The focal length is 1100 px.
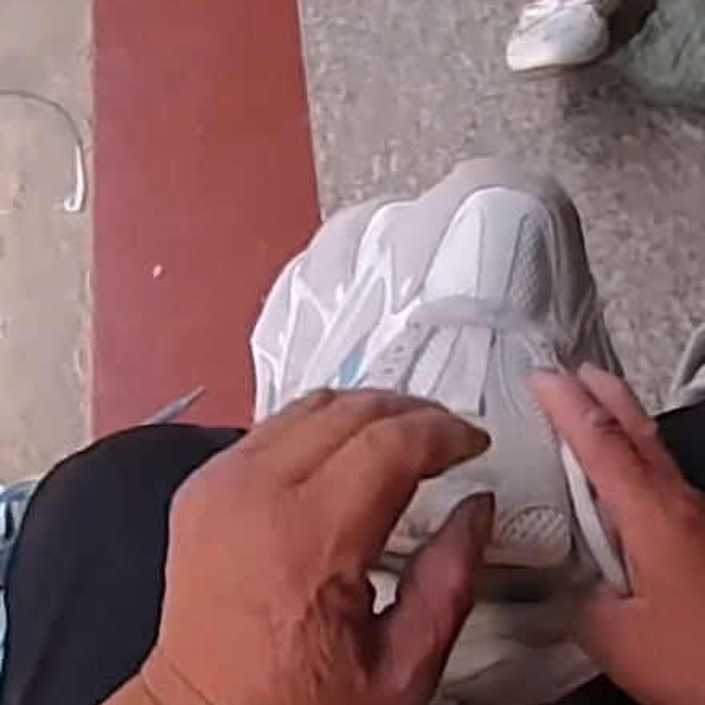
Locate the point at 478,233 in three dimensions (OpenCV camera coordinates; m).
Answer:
(0.052, -0.051, 0.470)

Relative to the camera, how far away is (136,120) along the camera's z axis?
1055mm

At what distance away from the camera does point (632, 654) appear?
36.4 cm

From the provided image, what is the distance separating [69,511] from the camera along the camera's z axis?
0.455 metres

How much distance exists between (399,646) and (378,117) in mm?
825

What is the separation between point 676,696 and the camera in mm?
358

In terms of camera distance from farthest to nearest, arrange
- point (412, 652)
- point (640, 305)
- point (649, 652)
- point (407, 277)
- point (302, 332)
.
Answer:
point (640, 305) → point (302, 332) → point (407, 277) → point (649, 652) → point (412, 652)

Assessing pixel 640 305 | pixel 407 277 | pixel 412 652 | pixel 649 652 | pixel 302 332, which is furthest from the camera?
pixel 640 305

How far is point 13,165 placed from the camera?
3.526 feet

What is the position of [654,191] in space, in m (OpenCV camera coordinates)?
(0.270, -0.146, 1.020)

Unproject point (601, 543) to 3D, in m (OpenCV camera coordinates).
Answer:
(0.085, 0.065, 0.389)

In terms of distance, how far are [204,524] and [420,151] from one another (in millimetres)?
785

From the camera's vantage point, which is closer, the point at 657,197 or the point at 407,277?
the point at 407,277

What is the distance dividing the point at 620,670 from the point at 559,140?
75.2 centimetres

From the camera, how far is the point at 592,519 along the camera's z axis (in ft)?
1.288

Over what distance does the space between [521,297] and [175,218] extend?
606 mm

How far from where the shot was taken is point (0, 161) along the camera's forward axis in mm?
1080

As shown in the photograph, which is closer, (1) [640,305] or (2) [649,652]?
(2) [649,652]

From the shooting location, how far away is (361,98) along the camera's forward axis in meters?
1.074

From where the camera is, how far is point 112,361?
96.0cm

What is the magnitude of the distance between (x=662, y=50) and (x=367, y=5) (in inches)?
11.56

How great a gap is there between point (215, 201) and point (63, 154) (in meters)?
0.174

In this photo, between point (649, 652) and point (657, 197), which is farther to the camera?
point (657, 197)
